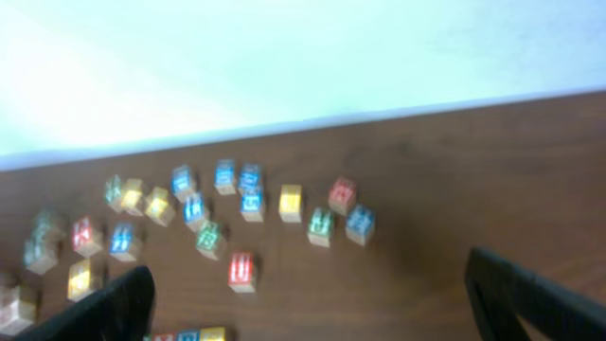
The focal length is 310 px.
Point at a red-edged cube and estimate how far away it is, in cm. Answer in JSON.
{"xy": [242, 270], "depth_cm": 40.3}
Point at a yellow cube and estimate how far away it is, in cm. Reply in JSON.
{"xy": [291, 203], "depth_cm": 45.7}
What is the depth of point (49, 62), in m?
0.483
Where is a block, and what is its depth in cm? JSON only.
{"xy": [361, 219], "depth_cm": 42.1}
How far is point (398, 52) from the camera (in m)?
0.477
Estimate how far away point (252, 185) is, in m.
0.491
